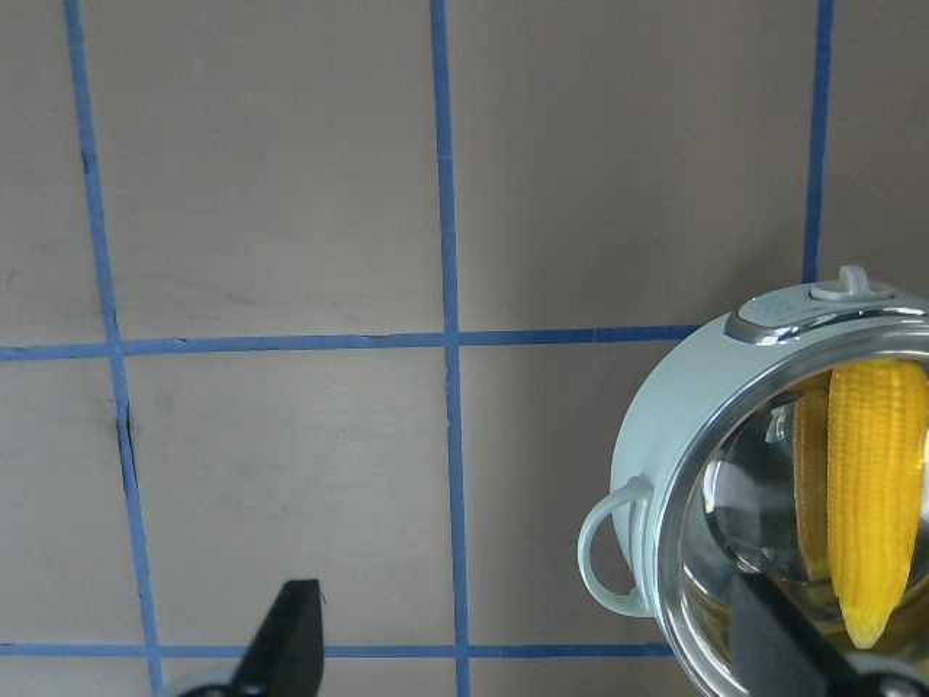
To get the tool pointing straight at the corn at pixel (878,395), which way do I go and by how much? right: 0.213 m / up: 0.011 m
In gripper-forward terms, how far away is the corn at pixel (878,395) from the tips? about 0.209 m
